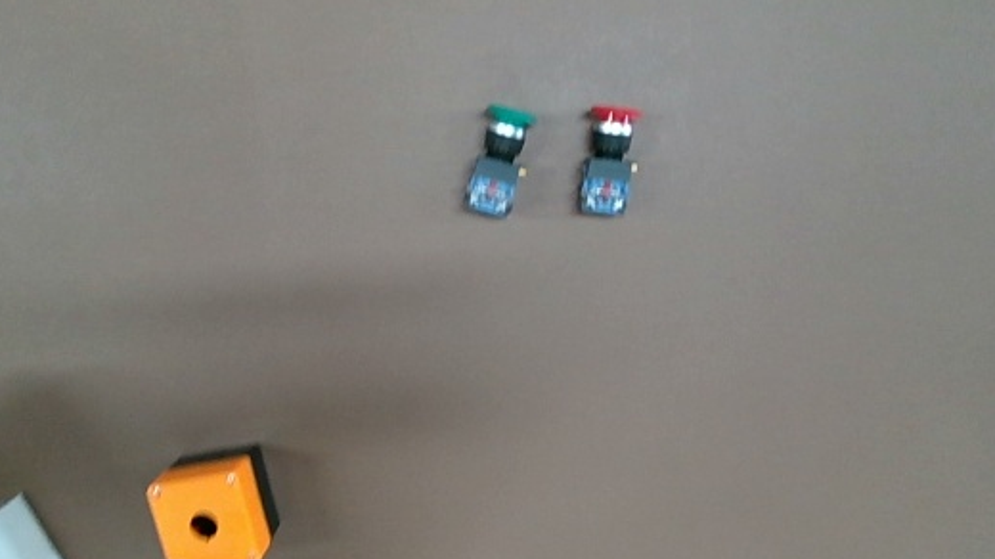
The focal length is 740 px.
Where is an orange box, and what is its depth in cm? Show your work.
Pixel: (215, 521)
Endpoints: (156, 525), (273, 502)
Apparent size = sqrt((273 - 156)^2 + (525 - 502)^2) = 119 px
Actual size: about 8.9 cm
Depth = focal length * actual size / apparent size = 740 * 8.9 / 119 = 55.3 cm
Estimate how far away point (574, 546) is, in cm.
64.5
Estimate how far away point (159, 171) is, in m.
0.578
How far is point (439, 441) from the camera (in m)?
0.625
